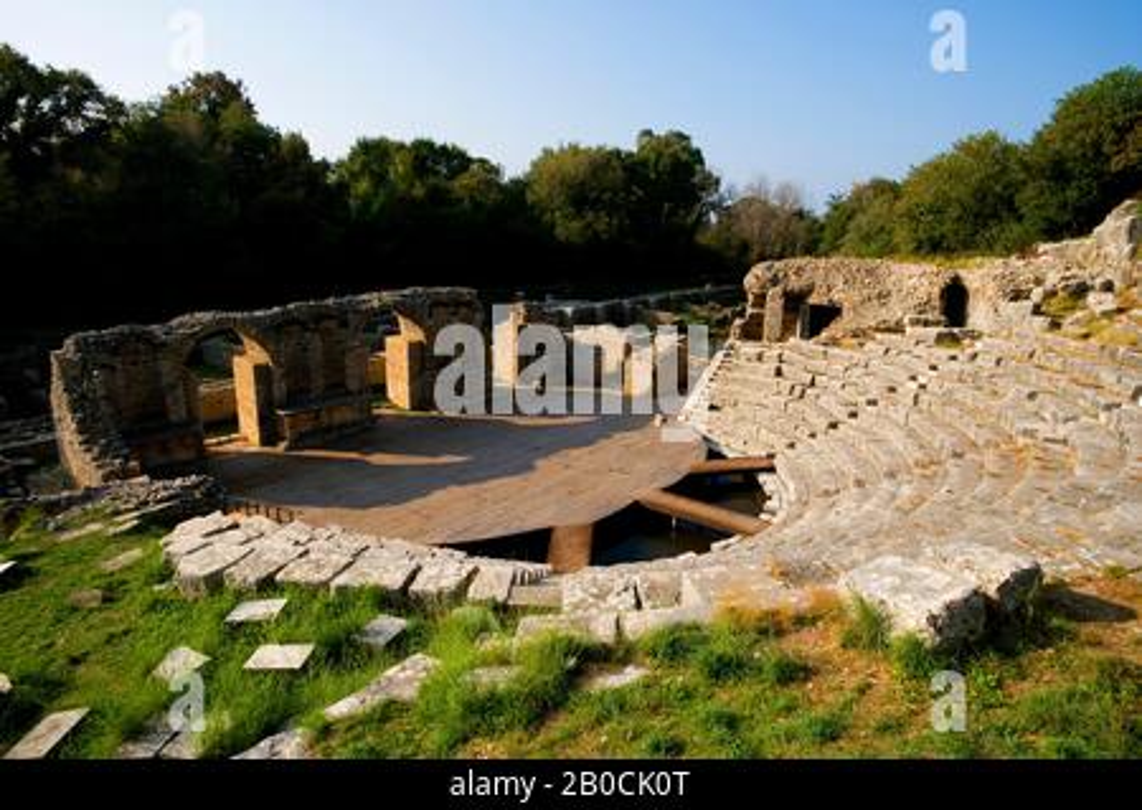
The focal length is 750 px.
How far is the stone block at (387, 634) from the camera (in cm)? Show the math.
Edge pixels: (364, 645), (399, 617)
True size: about 31.1 cm
Size in the image = sqrt((399 - 364)^2 + (645 - 617)^2) = 45 px
Distance from the camera = focal length * true size / size in the image = 750 * 31.1 / 45 = 518.3 cm
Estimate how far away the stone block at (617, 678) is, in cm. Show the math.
Edge pixels: (585, 687), (648, 670)
True size: about 36.1 cm
Size in the image = sqrt((648 - 585)^2 + (687 - 670)^2) = 65 px
Distance from the camera = focal length * true size / size in the image = 750 * 36.1 / 65 = 416.5 cm
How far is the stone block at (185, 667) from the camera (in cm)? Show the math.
Edge pixels: (155, 677), (199, 651)
True size: about 33.1 cm
Size in the image = sqrt((199 - 155)^2 + (677 - 651)^2) = 51 px
Distance from the camera = focal length * true size / size in the image = 750 * 33.1 / 51 = 486.8 cm
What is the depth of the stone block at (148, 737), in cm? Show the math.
Edge pixels: (115, 757), (167, 716)
True size: about 36.9 cm
Size in the image = sqrt((167 - 115)^2 + (757 - 716)^2) = 66 px
Distance from the camera = focal length * true size / size in the image = 750 * 36.9 / 66 = 419.3 cm
